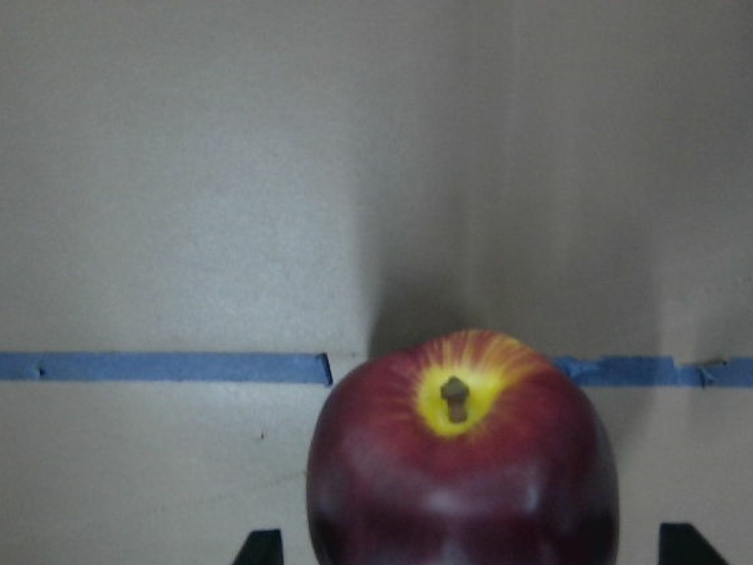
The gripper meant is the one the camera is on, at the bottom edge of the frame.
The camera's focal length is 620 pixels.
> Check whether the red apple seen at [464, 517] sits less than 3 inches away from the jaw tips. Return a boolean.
true
